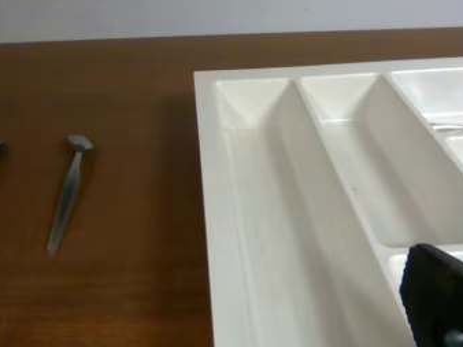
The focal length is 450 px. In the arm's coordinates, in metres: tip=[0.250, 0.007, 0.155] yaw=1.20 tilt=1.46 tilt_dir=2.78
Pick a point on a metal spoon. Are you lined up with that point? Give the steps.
Metal spoon: at (80, 141)
Spot straight below the gripper: below the image
Offset right in the image ≈ -0.116 m
Offset up in the image ≈ 0.276 m
Image right, in the arm's axes = (cos(yaw), sin(yaw)) = (cos(1.20), sin(1.20)) = (0.362, 0.932)
Image up, in the arm's axes = (-sin(yaw), cos(yaw)) = (-0.932, 0.362)
Move = offset right × image right + offset up × image up = -0.116 × (0.362, 0.932) + 0.276 × (-0.932, 0.362) = (-0.299, -0.008) m
Target = tip + move = (0.250, 0.007) + (-0.299, -0.008) = (-0.049, -0.001) m
Distance to move = √((-0.299)² + (-0.008)²) = 0.299 m
Lined up (within 0.02 m)? 0.299 ≥ 0.02, so no
